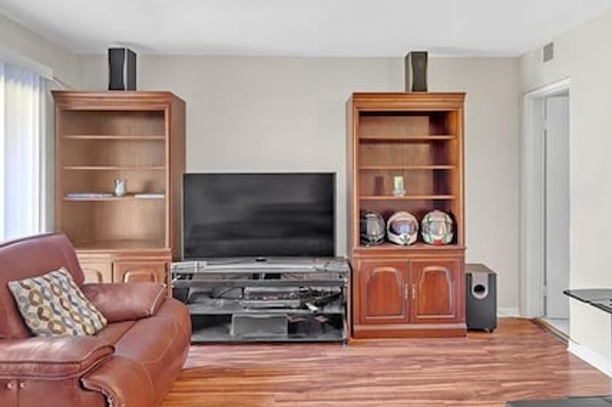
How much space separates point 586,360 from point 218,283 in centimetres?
278

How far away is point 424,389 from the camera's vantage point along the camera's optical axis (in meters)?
3.30

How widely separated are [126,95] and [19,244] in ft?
5.40

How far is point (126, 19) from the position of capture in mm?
3603

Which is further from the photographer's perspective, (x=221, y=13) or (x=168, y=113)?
(x=168, y=113)

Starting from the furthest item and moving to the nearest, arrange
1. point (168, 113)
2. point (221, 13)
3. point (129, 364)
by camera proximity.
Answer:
point (168, 113) > point (221, 13) > point (129, 364)

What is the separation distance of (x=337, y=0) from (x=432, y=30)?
3.39 ft

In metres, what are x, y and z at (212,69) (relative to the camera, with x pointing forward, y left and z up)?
(4.73, 0.86, 1.24)

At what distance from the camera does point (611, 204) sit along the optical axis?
3487 millimetres

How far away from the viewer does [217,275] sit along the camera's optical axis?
415 cm

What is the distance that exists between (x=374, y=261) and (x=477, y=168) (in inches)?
57.4

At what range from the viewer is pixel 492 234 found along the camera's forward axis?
16.2 ft

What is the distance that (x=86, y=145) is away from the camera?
183 inches

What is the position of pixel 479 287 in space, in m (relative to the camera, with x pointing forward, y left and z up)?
(4.50, -1.49, -0.72)

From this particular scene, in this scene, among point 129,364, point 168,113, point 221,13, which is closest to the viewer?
point 129,364

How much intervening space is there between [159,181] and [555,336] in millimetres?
3702

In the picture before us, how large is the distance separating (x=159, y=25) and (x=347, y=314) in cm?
266

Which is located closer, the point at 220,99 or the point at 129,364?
the point at 129,364

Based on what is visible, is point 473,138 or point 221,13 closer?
point 221,13

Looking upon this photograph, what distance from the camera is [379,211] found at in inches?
189

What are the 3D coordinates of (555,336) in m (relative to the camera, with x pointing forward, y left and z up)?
(4.40, -2.09, -1.11)

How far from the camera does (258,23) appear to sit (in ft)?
12.2

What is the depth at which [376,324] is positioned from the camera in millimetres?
4322
